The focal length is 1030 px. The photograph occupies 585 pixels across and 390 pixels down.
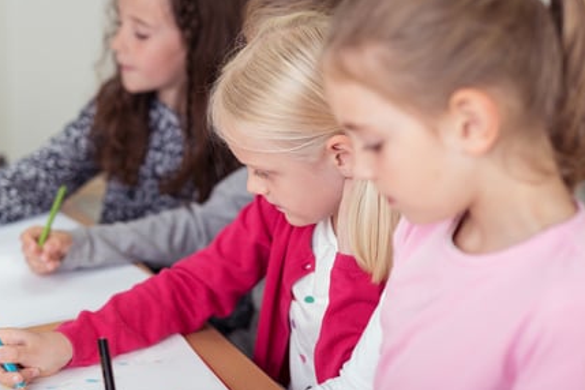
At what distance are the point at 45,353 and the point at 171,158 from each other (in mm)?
695

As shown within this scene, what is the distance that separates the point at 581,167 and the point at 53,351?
1.95 feet

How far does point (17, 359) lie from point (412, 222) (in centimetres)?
45

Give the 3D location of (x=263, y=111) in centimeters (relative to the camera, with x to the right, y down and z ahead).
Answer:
(-3, -9, 106)

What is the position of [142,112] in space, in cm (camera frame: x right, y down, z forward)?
(-26, -14, 175)

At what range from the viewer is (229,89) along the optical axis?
1094 millimetres

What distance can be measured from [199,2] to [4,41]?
1607 mm

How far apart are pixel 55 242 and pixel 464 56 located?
0.82 m

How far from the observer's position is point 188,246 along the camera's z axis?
1583 millimetres

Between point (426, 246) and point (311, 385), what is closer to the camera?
point (426, 246)

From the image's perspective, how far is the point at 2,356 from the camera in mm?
1052

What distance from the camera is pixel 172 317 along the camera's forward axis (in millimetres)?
1214

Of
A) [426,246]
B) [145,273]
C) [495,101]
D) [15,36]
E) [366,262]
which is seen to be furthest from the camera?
[15,36]

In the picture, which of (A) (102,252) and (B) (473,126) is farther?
(A) (102,252)

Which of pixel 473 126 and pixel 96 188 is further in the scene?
pixel 96 188

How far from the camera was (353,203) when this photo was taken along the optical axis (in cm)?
109

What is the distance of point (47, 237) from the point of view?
1.41 metres

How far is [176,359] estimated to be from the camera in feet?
3.79

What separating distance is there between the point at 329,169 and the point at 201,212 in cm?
51

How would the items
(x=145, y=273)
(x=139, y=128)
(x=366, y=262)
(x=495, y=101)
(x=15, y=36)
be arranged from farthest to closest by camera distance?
(x=15, y=36) → (x=139, y=128) → (x=145, y=273) → (x=366, y=262) → (x=495, y=101)

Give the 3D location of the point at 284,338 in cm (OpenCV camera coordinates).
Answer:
(-1, 18, 128)

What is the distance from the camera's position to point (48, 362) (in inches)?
42.7

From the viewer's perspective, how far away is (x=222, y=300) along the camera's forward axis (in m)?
1.28
